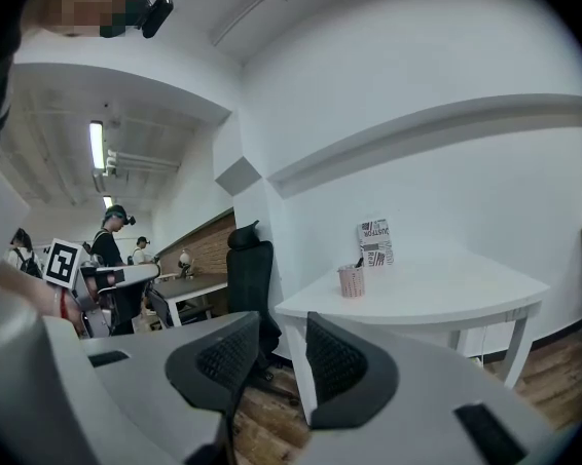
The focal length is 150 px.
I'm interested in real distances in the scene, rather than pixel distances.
1. Quick check: how far is point (203, 263) from point (247, 204)? Tell me briefly.
Looks like 1.58 m.
2. Determine the additional camera distance of point (181, 176) over point (277, 361). Tell me briefly.
Looks like 1.43 m.
3. Which is the far one, point (203, 263) or point (261, 225)? Answer in a sentence.
The farther one is point (203, 263).
4. Depth to point (248, 93), please. Tell me briefly.
1.25 m from the camera.
5. Out of point (247, 204) and point (403, 202), which one is the farther away? Tell me briefly.
Looks like point (247, 204).
6. If you stretched a string from point (261, 225) straight to point (181, 176), how long would it be? Tell me briefly.
Looks like 2.50 m.
